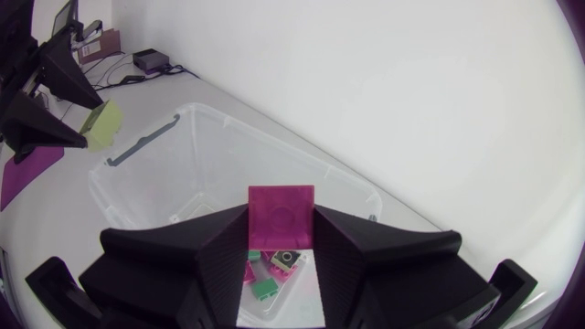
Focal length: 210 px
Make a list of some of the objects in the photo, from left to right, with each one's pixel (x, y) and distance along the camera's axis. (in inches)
clear plastic bin: [199, 160], 12.2 in
green toy block: [263, 290], 9.3 in

